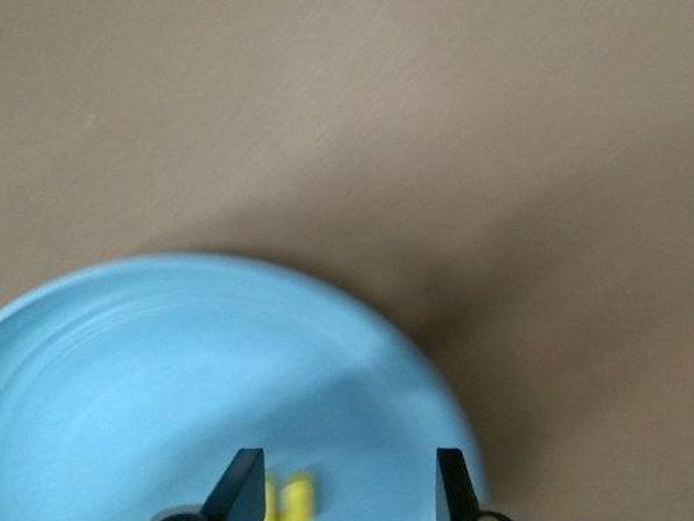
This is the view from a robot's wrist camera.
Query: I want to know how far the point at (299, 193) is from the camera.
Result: around 19.4 cm
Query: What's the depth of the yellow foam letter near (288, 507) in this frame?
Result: around 19.9 cm
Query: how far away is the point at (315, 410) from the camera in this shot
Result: around 19.8 cm
